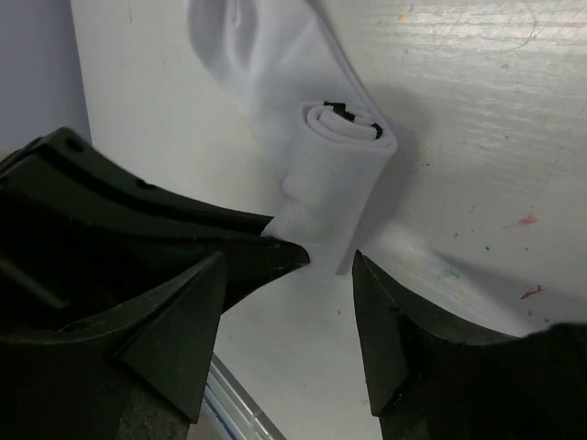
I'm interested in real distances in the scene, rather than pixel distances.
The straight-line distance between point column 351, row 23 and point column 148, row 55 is 24.8 cm.
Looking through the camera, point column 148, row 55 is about 33.6 cm away.
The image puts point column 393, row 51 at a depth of 15.0 cm.
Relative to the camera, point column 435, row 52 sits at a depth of 13.8 cm.
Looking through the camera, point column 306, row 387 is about 26.0 cm away.
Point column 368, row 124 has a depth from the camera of 15.6 cm.
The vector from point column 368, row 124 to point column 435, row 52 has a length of 3.7 cm.
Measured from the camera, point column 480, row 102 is 13.0 cm away.
